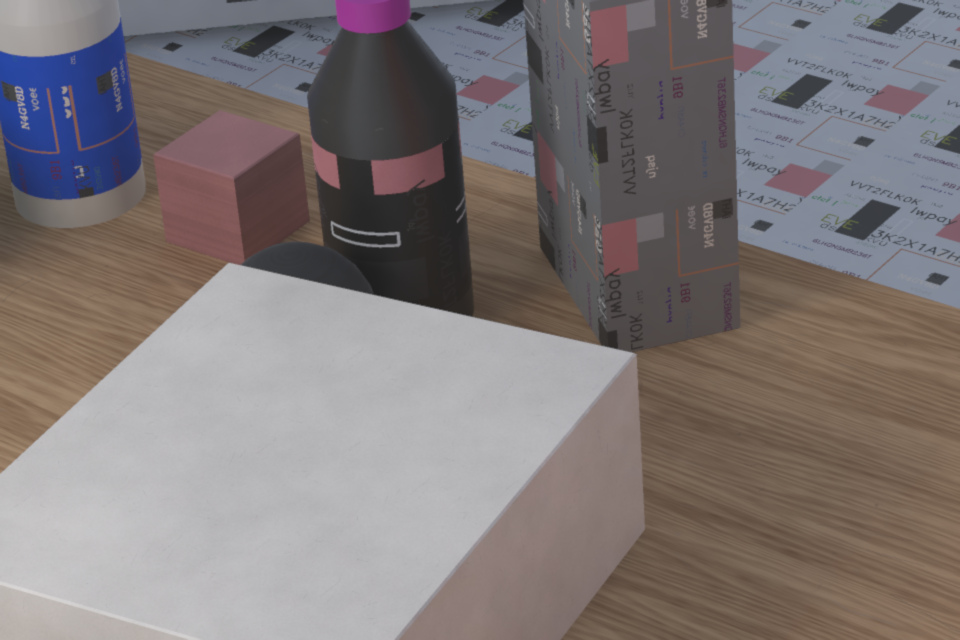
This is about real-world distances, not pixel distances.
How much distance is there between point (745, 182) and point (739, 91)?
0.188m

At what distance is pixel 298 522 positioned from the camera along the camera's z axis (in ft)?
3.255

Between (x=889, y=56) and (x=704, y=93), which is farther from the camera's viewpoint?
(x=889, y=56)

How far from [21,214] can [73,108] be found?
0.231ft

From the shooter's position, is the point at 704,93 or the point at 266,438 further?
the point at 704,93

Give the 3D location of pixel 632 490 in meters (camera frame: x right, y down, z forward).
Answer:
(0.057, 0.064, 1.091)

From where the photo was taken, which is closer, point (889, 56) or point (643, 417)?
point (643, 417)

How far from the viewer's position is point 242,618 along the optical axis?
950 millimetres

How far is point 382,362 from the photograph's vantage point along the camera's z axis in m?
1.073

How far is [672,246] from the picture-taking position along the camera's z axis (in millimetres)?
1194

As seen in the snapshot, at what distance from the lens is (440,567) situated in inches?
38.01

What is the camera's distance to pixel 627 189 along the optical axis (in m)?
1.174

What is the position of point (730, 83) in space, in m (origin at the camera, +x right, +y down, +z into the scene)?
(0.100, -0.094, 1.162)

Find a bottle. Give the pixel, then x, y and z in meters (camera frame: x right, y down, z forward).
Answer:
(391, 159), at (-0.036, -0.065, 1.180)

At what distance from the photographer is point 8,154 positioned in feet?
4.378

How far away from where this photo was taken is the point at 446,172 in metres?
1.197

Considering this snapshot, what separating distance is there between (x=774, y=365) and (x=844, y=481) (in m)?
0.086

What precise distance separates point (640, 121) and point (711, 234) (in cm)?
6.6
